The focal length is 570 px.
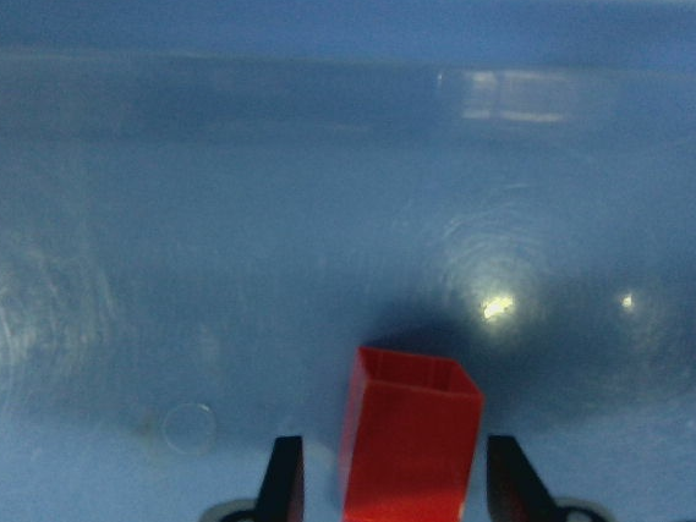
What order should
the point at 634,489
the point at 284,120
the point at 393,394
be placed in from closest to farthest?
the point at 393,394, the point at 284,120, the point at 634,489

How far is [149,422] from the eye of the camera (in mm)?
175

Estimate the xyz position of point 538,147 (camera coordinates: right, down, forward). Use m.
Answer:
(0.059, -0.035, 0.173)

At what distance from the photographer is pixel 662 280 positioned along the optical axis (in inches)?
7.11

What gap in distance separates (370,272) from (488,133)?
5.6 centimetres

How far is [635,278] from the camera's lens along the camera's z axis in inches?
7.09

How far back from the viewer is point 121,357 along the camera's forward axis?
0.565 ft

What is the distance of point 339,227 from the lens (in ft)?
0.565

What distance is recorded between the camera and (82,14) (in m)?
0.147

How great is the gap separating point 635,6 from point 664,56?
0.097 feet

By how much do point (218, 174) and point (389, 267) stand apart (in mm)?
59

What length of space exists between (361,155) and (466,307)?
0.058 meters

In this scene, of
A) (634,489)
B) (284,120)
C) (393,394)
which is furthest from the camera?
(634,489)

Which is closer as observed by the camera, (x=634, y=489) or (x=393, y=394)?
(x=393, y=394)

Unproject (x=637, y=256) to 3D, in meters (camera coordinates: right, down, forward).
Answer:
(0.093, -0.002, 0.179)

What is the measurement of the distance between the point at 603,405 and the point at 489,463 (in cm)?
5.7

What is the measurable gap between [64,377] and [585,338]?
0.162 m

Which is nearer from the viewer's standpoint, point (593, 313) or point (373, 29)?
point (373, 29)

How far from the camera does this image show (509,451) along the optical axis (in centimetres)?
14.3

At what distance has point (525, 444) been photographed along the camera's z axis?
18.4 cm

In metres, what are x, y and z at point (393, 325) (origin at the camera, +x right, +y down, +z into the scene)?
(0.014, 0.020, 0.177)

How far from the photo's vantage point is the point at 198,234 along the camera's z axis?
6.68 inches

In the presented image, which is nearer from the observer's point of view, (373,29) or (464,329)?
(373,29)
